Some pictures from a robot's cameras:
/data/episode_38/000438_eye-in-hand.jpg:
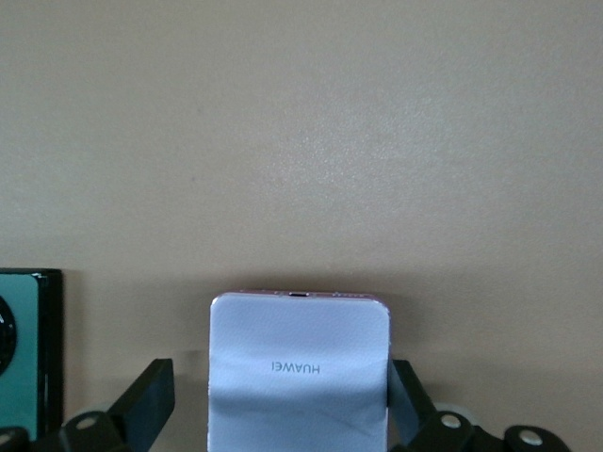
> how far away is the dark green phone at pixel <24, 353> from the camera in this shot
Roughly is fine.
16 cm
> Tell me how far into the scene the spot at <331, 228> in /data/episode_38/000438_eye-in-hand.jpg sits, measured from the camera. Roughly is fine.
16 cm
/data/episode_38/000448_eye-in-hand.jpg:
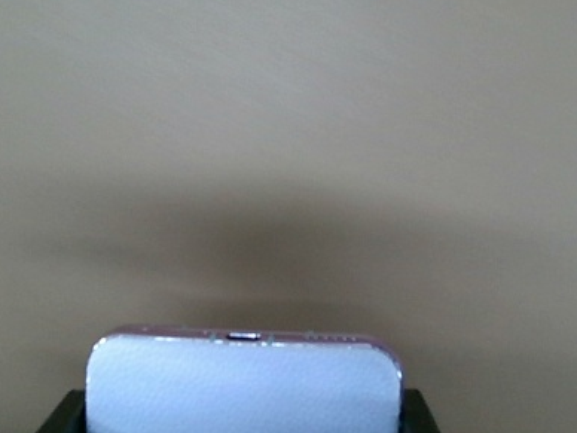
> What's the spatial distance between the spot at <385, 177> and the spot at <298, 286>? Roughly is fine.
5 cm
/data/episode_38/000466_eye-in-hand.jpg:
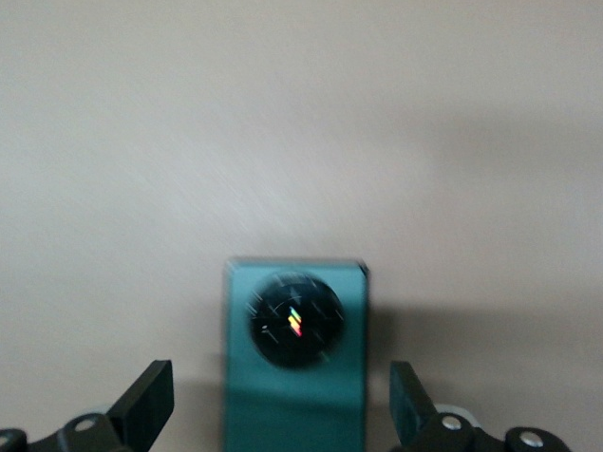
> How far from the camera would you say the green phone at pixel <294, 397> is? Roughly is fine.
18 cm
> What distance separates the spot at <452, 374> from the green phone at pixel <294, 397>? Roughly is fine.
8 cm
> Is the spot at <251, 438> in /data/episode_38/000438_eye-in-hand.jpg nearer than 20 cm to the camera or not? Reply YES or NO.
YES
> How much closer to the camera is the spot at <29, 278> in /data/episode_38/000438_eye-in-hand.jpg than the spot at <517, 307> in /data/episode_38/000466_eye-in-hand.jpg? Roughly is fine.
3 cm
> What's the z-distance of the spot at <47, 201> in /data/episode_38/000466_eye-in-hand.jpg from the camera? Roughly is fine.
20 cm
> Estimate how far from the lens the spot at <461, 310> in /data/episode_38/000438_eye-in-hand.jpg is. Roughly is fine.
16 cm
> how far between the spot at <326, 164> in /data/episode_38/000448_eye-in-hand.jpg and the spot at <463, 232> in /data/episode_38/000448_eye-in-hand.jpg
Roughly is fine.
6 cm
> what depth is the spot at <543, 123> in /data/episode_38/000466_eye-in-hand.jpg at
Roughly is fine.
19 cm
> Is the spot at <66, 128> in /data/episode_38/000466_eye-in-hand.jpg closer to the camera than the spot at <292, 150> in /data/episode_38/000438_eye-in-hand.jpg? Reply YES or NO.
NO
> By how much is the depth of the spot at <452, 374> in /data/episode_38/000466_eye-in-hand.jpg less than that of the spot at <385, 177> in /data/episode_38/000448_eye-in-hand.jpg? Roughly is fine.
3 cm
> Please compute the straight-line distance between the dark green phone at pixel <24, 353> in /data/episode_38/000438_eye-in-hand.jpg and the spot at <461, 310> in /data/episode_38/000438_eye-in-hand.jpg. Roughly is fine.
19 cm
